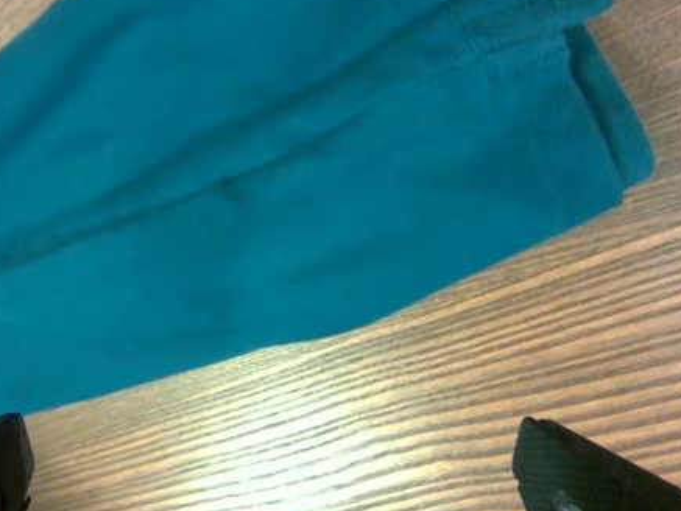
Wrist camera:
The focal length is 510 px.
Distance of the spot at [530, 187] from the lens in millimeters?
203 millimetres
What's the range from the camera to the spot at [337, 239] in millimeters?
227 millimetres
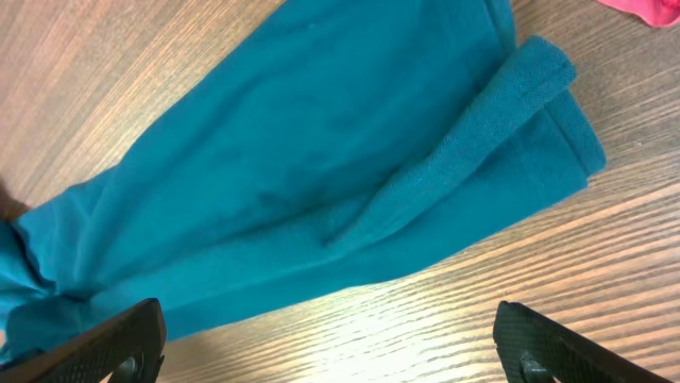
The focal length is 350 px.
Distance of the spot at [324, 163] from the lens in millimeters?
248 millimetres
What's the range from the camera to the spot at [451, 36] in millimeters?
199 millimetres
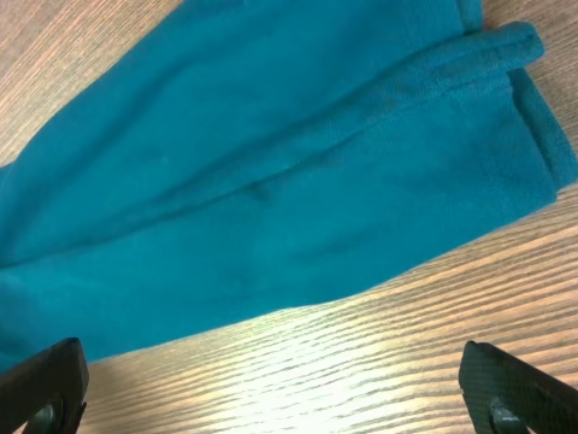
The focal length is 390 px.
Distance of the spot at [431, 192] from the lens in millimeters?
208 millimetres
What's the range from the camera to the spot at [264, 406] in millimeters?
289 millimetres
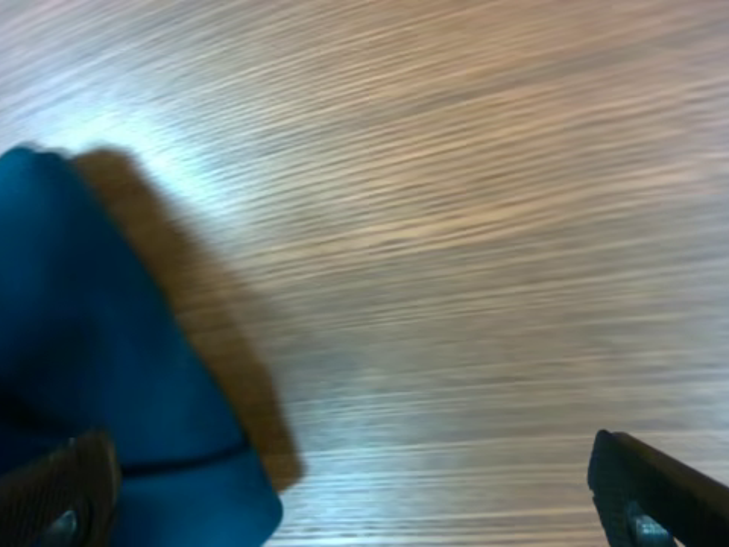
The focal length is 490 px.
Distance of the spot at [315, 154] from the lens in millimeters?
197 millimetres
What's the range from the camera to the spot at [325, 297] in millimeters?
209 millimetres
